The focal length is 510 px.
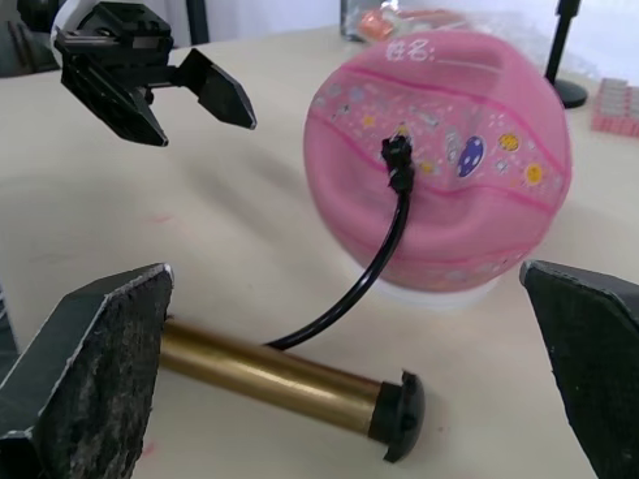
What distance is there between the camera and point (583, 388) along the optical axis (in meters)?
0.084

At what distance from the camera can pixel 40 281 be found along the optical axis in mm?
361

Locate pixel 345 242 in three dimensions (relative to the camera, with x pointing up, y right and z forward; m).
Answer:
(-0.002, 0.017, 0.332)

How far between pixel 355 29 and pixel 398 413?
2.485ft

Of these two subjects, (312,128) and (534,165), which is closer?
(534,165)

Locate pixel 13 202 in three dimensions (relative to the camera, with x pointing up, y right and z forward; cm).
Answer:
(3.4, -27.7, 44.9)

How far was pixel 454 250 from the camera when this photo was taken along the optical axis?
29.1cm

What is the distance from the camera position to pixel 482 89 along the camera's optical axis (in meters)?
0.307

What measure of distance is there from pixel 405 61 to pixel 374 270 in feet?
0.469

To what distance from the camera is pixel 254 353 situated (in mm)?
278

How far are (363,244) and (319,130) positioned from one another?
8.9 centimetres

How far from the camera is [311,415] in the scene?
0.878ft

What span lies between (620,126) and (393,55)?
0.378m

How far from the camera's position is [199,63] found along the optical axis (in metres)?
0.351

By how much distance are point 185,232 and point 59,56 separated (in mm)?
163

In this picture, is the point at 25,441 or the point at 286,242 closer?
the point at 25,441

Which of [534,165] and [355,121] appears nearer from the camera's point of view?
[534,165]

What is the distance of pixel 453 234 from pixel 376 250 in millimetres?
48

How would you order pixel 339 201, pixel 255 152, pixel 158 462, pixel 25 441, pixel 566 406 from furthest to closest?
pixel 255 152 → pixel 339 201 → pixel 158 462 → pixel 566 406 → pixel 25 441

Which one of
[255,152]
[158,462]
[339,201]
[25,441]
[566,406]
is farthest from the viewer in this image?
[255,152]

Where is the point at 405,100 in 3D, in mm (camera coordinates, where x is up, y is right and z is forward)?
(92, 57, 342)

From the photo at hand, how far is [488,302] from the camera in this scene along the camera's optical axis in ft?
1.148

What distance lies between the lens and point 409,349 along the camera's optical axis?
314mm
